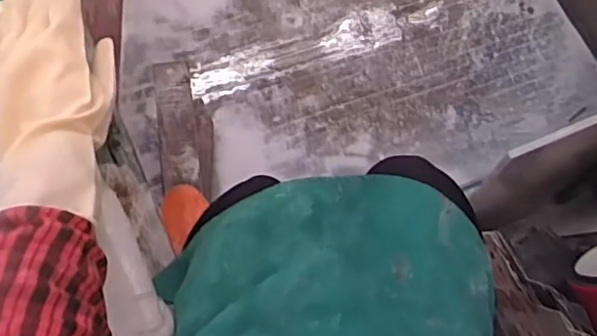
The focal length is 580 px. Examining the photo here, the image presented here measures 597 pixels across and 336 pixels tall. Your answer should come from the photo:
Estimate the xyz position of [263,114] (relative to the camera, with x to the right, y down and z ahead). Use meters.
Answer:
(-0.075, -0.117, 1.278)

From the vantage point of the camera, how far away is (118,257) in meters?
0.519

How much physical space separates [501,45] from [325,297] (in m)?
0.973

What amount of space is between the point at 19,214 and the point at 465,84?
43.51 inches

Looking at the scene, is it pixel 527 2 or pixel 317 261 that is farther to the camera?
pixel 527 2

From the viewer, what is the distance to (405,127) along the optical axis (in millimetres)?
1297

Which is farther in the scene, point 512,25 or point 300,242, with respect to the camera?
point 512,25

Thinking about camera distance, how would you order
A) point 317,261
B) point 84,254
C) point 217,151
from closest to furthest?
point 84,254 → point 317,261 → point 217,151

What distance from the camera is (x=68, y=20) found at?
522mm

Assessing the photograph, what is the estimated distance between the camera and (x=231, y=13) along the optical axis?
4.272 ft

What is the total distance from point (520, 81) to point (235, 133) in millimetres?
672

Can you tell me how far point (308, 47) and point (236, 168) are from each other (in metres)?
0.320

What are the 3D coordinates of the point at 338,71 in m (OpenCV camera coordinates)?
(0.090, -0.218, 1.304)

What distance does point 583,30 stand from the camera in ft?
4.431

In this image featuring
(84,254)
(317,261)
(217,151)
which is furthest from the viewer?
(217,151)

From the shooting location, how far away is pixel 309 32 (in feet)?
4.305

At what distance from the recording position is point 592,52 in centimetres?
134.1

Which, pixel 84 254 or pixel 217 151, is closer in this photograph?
pixel 84 254

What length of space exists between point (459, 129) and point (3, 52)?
3.258 ft

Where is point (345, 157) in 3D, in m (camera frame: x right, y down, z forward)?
(0.106, -0.023, 1.282)

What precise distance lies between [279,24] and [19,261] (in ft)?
3.409

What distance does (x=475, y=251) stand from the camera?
57.3 cm

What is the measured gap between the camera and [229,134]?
126.3cm
